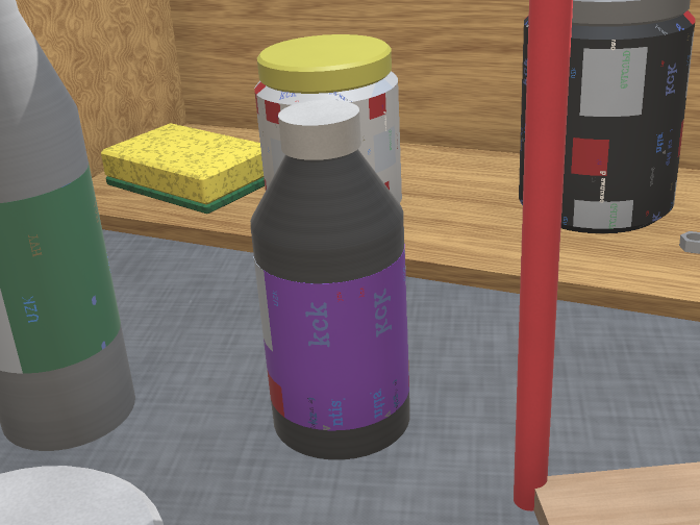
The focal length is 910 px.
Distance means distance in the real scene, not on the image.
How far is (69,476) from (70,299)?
160mm

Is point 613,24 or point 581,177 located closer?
point 613,24

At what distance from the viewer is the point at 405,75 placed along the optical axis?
644 millimetres

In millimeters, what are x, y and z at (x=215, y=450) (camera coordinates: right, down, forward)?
(-57, 79, 379)

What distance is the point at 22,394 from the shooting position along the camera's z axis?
0.371m

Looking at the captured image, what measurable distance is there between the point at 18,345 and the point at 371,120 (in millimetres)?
237

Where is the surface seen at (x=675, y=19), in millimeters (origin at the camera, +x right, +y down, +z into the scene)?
(167, -125, 469)

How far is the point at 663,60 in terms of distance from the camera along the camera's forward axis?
46.8 centimetres

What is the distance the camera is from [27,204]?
0.336 metres

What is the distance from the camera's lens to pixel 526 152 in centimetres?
27.8

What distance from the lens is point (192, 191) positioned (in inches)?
22.49

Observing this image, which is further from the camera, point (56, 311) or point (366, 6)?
point (366, 6)

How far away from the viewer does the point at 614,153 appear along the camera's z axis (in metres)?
0.487

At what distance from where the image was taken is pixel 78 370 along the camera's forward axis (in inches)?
14.66

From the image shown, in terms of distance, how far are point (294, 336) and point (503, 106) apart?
33.5 cm

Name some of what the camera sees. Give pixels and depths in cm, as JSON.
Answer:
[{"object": "nut", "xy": [694, 242], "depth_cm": 48.5}, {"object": "bottle", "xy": [331, 290], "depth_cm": 33.3}, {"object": "sponge", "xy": [185, 167], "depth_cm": 57.7}]

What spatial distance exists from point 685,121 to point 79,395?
0.411m
